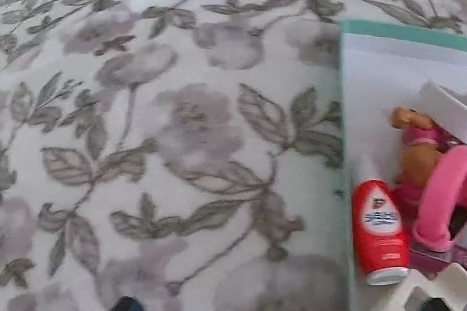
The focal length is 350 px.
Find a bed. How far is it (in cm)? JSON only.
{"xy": [81, 154], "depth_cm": 21.6}
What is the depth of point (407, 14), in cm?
26.7
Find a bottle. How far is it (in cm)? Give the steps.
Location: (379, 235)
Opposite edges: (352, 222), (401, 217)
Size in the image = sqrt((401 - 352)^2 + (222 - 217)^2) = 49 px
Physical size: about 2.5 cm
Distance = focal length * physical size / size in the image = 350 * 2.5 / 49 = 17.9 cm
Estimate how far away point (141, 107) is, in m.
0.23
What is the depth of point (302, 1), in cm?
26.9
